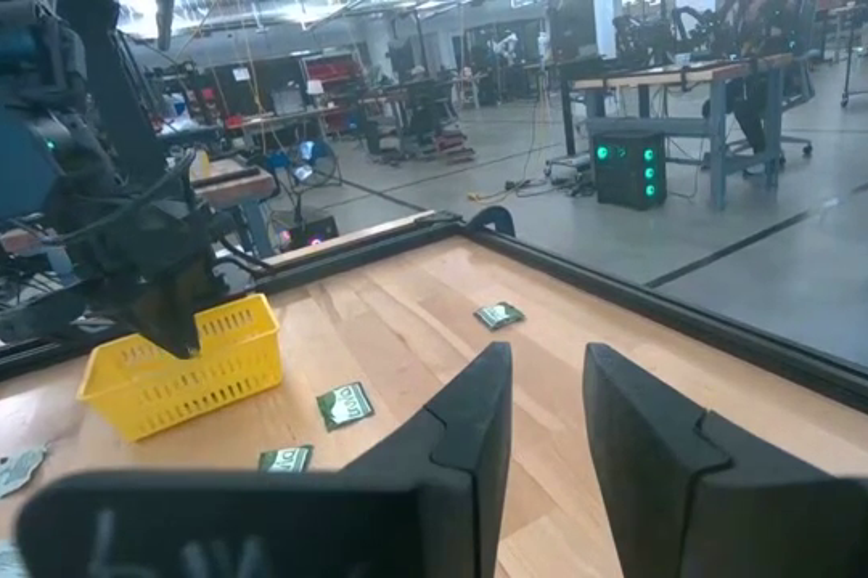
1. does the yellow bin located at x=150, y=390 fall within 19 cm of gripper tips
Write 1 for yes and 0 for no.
0
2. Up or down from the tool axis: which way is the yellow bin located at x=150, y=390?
down
